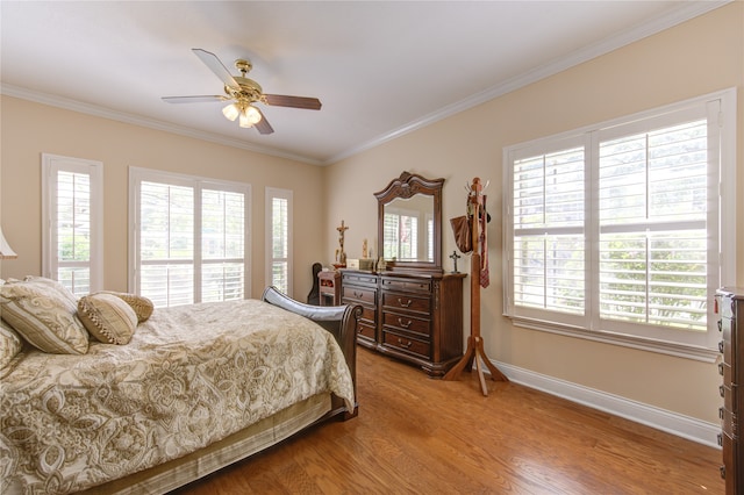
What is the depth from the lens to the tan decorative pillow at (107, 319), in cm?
164.4
